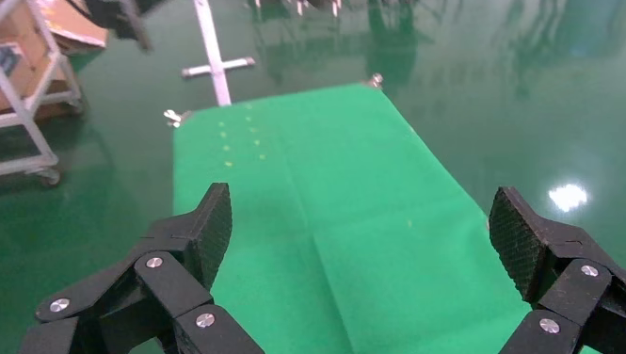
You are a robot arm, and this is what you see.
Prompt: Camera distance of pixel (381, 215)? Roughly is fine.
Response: Pixel (381, 215) sits 0.8 meters from the camera.

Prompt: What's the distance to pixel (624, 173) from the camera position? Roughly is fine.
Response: The scene depth at pixel (624, 173) is 1.7 meters.

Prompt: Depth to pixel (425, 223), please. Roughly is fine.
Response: The depth of pixel (425, 223) is 0.8 meters.

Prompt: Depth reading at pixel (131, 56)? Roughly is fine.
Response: The photo places pixel (131, 56) at a depth of 2.9 meters.

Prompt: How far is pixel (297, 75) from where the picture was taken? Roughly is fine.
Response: The z-distance from the camera to pixel (297, 75) is 2.7 meters.

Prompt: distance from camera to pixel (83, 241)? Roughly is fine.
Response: The distance from the camera to pixel (83, 241) is 1.6 meters.

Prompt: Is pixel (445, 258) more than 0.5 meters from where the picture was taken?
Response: yes

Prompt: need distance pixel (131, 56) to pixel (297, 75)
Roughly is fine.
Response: The distance separating pixel (131, 56) and pixel (297, 75) is roughly 1.2 meters.

